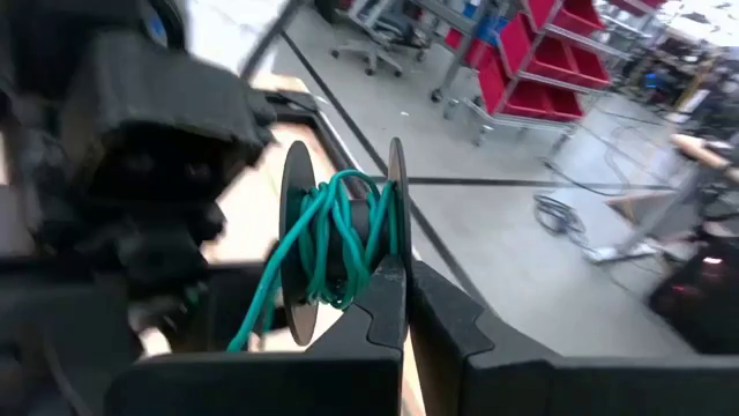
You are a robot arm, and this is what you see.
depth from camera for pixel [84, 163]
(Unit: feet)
0.4 ft

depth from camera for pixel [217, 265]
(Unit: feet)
0.5 ft

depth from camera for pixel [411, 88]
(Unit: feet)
11.1 ft

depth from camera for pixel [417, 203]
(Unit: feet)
6.4 ft

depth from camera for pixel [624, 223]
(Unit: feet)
8.8 ft

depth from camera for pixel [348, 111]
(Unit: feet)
8.4 ft

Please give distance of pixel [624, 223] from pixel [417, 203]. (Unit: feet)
5.7 ft

